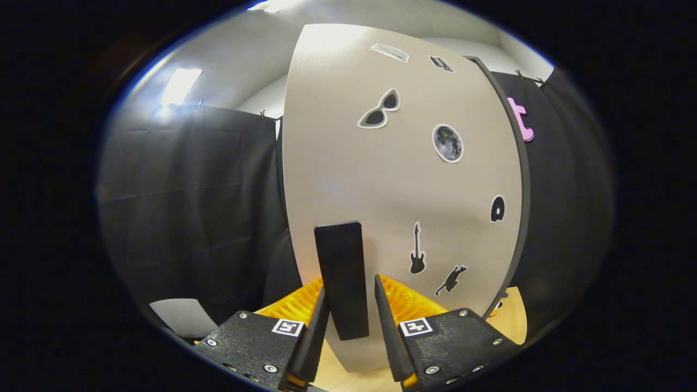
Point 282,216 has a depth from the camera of 101.1 cm.
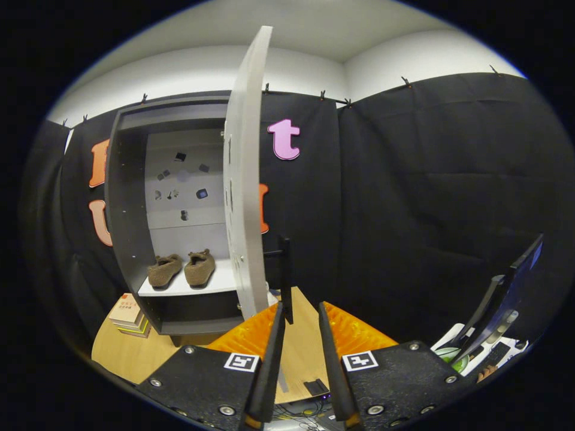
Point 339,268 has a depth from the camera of 110.3 cm.
